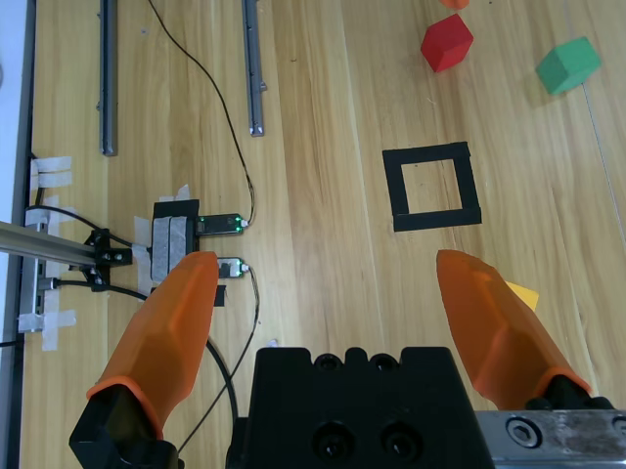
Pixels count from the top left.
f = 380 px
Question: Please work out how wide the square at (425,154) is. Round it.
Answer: I'd say 10 centimetres.

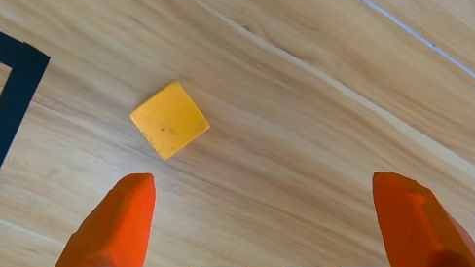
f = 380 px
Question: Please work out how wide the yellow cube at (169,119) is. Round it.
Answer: I'd say 5 centimetres.

